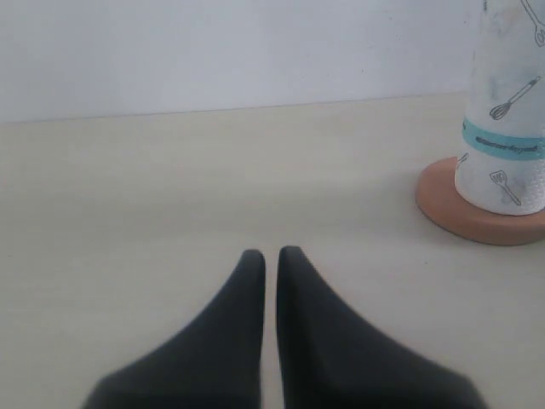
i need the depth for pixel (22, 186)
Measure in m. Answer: 0.52 m.
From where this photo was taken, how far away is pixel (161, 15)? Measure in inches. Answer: 24 in.
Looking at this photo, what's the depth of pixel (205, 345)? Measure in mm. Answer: 68 mm.
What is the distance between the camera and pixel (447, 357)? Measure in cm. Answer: 29 cm.
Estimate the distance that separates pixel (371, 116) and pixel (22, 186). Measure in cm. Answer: 48 cm.
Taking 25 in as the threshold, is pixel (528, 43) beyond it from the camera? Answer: No.
